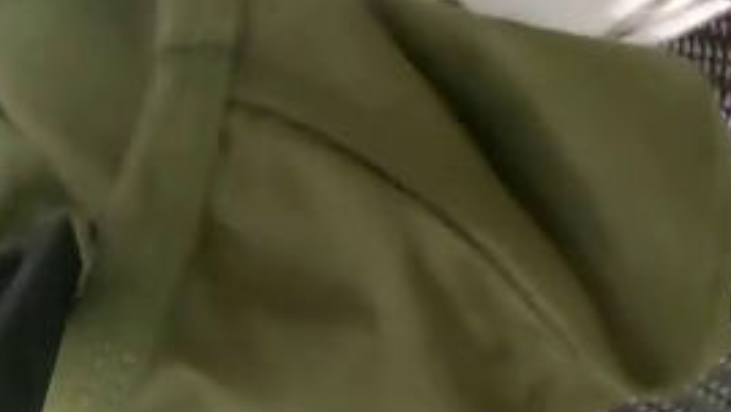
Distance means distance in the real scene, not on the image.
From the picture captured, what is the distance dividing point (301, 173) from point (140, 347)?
3.9cm

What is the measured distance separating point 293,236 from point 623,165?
5.9 centimetres

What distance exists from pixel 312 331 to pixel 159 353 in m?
0.025

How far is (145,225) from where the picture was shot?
141 millimetres

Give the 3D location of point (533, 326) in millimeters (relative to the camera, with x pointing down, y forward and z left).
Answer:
(21, 154, -29)

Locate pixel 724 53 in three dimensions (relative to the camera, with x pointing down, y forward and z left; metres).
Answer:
(-0.103, 0.609, -0.242)

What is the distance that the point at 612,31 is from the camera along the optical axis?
0.185 metres

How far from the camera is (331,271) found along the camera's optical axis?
0.477 ft

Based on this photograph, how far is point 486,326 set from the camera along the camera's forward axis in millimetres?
152

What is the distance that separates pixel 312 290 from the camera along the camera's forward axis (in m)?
0.145

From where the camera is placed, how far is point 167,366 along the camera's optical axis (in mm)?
144

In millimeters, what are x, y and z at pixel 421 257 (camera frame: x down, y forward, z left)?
(9, 148, -9)

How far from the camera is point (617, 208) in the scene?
154mm

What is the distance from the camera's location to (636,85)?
0.530 feet

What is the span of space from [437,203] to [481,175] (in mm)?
11

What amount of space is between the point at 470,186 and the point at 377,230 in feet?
0.061

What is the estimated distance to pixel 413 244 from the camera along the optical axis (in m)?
0.148

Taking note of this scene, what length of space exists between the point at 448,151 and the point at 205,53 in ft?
0.145
